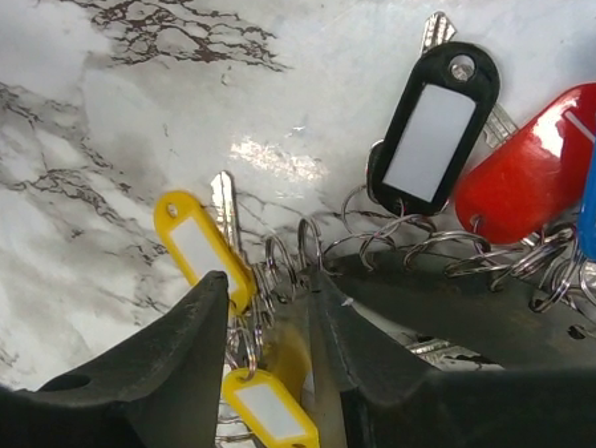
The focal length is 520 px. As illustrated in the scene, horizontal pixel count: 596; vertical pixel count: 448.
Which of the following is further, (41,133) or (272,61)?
(41,133)

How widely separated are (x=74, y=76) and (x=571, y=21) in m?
0.15

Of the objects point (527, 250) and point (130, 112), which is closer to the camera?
point (527, 250)

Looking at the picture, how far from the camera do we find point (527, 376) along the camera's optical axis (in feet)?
0.11

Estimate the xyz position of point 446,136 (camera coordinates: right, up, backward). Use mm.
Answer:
(39, 23, -135)

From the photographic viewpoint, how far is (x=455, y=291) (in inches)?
5.74

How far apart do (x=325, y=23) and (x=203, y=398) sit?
0.330 ft

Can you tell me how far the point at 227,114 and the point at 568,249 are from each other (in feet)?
0.34

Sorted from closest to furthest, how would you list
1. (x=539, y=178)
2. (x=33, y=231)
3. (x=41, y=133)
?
(x=539, y=178) → (x=41, y=133) → (x=33, y=231)

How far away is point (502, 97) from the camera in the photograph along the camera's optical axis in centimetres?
13.1

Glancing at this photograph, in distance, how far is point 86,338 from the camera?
0.23 meters

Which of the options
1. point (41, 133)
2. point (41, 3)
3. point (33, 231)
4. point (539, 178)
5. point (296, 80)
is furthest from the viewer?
point (33, 231)

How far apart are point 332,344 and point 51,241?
0.548ft

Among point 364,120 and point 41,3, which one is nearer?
point 364,120

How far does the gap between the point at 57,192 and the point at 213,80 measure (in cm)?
8.8

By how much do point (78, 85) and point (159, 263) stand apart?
0.231ft

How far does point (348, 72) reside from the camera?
0.472ft

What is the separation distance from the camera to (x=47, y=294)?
230 millimetres

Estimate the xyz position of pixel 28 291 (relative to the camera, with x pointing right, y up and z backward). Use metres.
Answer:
(-0.123, -0.031, -0.235)

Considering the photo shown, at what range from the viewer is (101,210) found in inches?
7.83

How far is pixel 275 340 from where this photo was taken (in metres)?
0.18

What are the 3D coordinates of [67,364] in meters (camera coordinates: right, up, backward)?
(-0.109, -0.066, -0.243)

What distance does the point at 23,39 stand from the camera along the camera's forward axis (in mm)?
184
